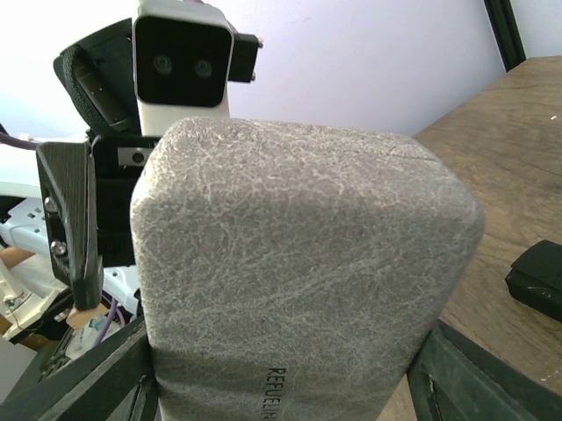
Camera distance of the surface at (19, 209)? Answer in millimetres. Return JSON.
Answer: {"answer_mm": 410}
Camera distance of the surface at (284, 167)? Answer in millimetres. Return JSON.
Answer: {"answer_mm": 62}
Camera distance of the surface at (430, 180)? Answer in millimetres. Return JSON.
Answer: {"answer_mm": 65}
